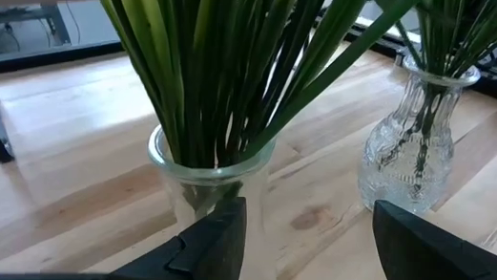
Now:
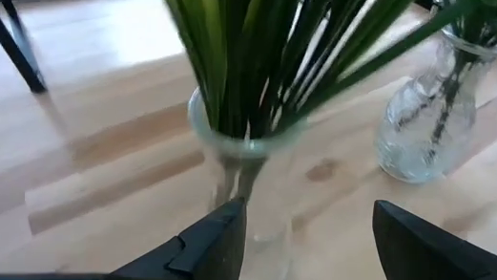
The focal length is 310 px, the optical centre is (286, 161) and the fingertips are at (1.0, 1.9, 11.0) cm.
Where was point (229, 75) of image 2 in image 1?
[186, 97]
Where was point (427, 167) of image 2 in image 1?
[414, 203]
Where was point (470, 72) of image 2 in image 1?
[441, 104]
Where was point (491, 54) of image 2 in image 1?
[458, 85]
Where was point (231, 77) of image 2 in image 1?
[189, 103]
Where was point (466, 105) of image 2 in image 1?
[443, 136]
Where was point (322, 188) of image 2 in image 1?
[308, 236]
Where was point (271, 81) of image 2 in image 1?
[234, 115]
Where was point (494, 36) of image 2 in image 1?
[457, 69]
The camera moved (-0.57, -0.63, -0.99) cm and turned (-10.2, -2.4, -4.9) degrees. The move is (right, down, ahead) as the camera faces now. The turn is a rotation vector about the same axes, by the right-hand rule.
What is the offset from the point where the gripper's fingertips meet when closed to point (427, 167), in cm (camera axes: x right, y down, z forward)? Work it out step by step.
Match in image 1: (414, 203)
Lens distortion: small
Without the rotation = (414, 203) rotated by (10.2, 2.4, 4.9) degrees = (426, 159)
Shift in y = 159 - 167 = -8 px, too small to triangulate
Depth by eye ≈ 27.1 cm
Right of the camera = (x - centre x) × depth / focal length = (427 - 286) × 27.1 / 310 = 12.3 cm
Down from the camera = (y - centre y) × depth / focal length = (167 - 161) × 27.1 / 310 = 0.5 cm
Offset = (right, down, depth) - fingertips = (12.3, 0.5, 27.1) - (1.0, 1.9, 11.0) = (11.3, -1.4, 16.1) cm
Between the fingers? no
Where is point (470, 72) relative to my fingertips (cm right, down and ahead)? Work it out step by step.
Match in image 1: (441, 104)
Lens distortion: small
Without the rotation = (441, 104) rotated by (10.2, 2.4, 4.9) degrees = (473, 58)
Shift in y = 58 - 72 = -14 px
Pixels from centre = 58 - 161 = -103 px
Depth = (focal length × move down - pixels from centre × move ahead) / shift = (310 × (-0.63) - (-103) × (-0.99)) / (-14) = (-195.3 - 101.97) / (-14) = -297.27 / (-14) = 21.2 cm
Right of the camera ≈ 12.8 cm
Down from the camera ≈ -6.2 cm
Offset = (right, down, depth) - fingertips = (12.8, -6.2, 21.2) - (1.0, 1.9, 11.0) = (11.8, -8.1, 10.2) cm
Between the fingers? no
